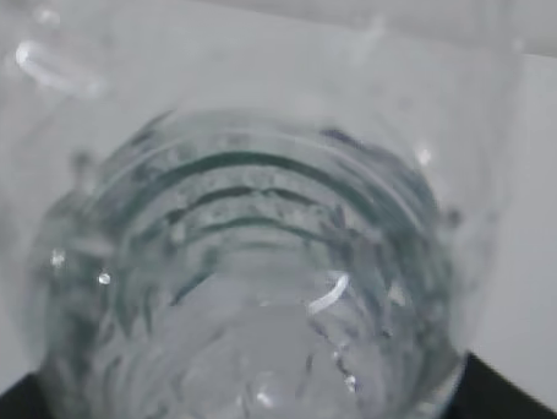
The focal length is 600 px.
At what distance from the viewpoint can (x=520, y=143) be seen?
1.210 feet

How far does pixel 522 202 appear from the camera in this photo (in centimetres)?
32.8

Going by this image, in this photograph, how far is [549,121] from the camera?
0.39m

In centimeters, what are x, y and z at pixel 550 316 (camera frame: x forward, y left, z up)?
(26.9, -11.8, -4.6)

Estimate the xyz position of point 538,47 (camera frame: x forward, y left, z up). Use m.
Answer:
(0.466, -0.198, 0.124)

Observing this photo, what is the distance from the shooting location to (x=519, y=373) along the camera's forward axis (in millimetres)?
246

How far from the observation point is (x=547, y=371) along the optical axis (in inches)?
9.71

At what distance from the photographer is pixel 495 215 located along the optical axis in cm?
31.9

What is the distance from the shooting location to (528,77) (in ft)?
1.42

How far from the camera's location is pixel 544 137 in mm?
376

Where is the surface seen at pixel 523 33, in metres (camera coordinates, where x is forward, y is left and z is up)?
(0.459, -0.185, 0.133)

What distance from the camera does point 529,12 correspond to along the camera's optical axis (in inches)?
17.64

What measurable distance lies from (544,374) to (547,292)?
4.7 cm
